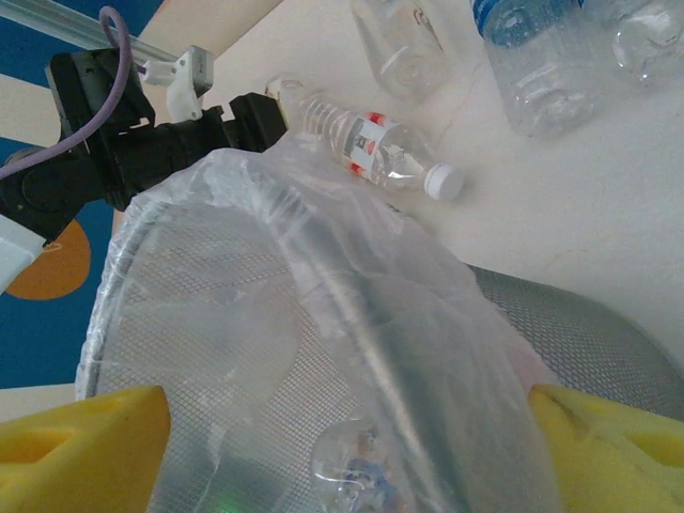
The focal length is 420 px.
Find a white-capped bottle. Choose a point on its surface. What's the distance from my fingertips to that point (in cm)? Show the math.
Where the fingertips would meet: pixel (345, 406), depth ~ 9.4 cm
White-capped bottle: pixel (407, 61), depth ~ 38.7 cm
Forward = object depth - fingertip depth = 38.7 - 9.4 = 29.3 cm
Right of the fingertips ~ 6.1 cm
Down from the fingertips ~ -21.4 cm
Distance = sqrt(forward**2 + right**2 + down**2) = sqrt(29.3**2 + 6.1**2 + (-21.4)**2) = 36.8 cm
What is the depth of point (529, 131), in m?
0.32
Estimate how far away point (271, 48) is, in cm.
68.0
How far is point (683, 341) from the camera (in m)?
0.26
